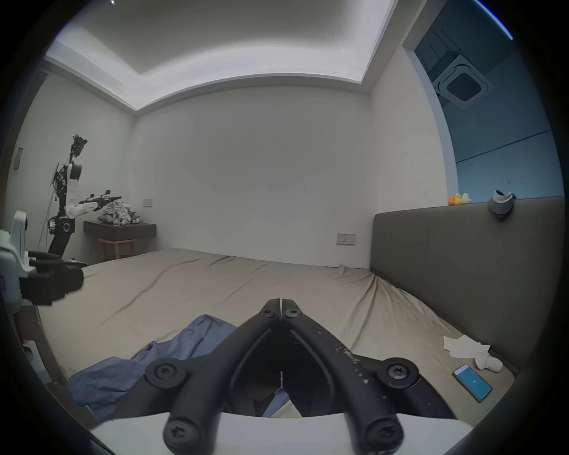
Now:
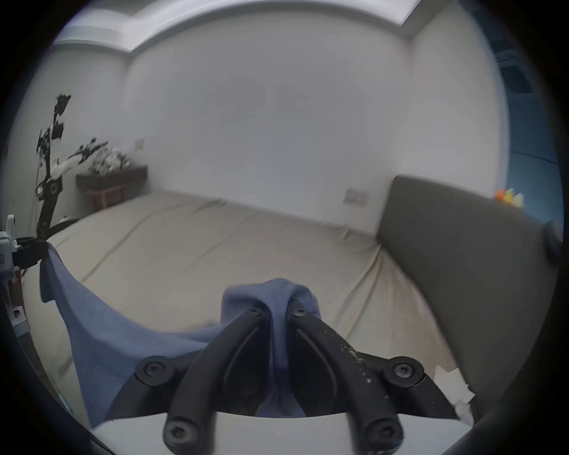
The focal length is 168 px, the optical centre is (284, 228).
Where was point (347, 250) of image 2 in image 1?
[346, 282]
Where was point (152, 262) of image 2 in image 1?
[186, 301]
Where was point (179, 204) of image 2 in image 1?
[193, 259]
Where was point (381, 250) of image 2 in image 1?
[376, 276]
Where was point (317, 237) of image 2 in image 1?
[319, 276]
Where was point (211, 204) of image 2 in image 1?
[222, 259]
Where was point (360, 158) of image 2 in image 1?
[344, 207]
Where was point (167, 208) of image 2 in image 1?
[183, 262]
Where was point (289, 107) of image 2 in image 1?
[282, 172]
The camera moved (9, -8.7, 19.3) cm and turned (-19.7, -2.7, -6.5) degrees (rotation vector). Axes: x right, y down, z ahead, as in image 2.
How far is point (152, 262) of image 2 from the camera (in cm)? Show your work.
In image 1: (186, 301)
Lens distortion: too large to triangulate
Estimated depth ≈ 51.6 cm
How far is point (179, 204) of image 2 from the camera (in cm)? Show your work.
In image 1: (193, 259)
Lens distortion: too large to triangulate
Estimated depth ≈ 110.7 cm
